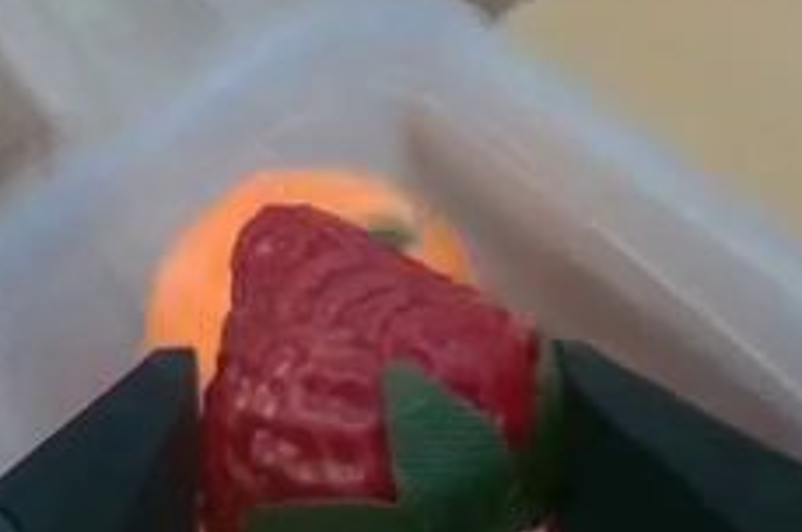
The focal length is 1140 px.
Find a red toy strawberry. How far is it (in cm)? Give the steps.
Position in the image: (376, 407)
Edges: (203, 519), (543, 500)
Size in pixels = √((543 − 203)² + (519 − 500)²) = 341 px
True size ≈ 2.9 cm
Distance from the camera = focal length × true size / size in pixels = 1140 × 2.9 / 341 = 9.7 cm
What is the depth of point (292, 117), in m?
0.20
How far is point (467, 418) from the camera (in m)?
0.09
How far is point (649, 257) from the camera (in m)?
0.16
